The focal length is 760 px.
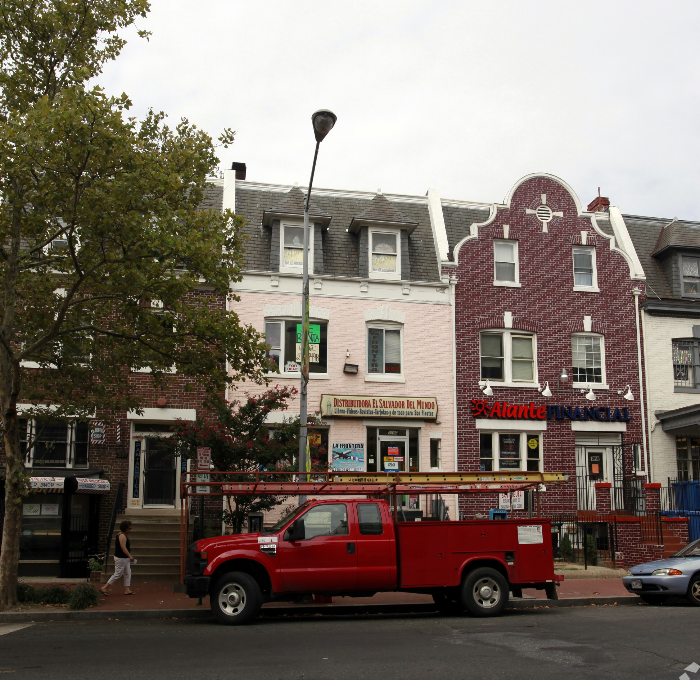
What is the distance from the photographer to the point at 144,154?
43.2 ft

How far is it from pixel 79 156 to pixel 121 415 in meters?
9.29

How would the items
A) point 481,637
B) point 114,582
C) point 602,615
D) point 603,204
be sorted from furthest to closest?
1. point 603,204
2. point 114,582
3. point 602,615
4. point 481,637

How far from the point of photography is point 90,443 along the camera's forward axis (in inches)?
773

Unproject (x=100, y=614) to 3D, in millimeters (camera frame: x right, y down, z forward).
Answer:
(-4220, 4637, 12879)

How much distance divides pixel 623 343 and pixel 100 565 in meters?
15.9

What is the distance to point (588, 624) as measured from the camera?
11.4m

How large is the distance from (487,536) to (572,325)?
12.0 meters

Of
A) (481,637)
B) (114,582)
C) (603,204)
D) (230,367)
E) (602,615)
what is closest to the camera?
(481,637)

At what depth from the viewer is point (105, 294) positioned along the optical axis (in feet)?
46.9

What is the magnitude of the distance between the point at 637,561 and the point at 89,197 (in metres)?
14.2

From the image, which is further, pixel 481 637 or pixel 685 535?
pixel 685 535

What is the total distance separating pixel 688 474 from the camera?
22564mm

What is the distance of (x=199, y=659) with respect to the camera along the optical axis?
349 inches

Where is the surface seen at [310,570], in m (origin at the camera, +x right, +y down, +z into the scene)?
(-0.61, 3.57, 11.82)

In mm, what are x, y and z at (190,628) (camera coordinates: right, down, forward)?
(-2413, 4369, 11557)

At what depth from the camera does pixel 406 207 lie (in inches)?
950

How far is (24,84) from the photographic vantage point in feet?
46.6

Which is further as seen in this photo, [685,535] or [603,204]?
[603,204]

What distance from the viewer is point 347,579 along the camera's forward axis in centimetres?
1189

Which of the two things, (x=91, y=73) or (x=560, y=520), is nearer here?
(x=91, y=73)

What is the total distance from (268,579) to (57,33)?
10607mm

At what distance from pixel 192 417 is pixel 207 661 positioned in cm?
1173
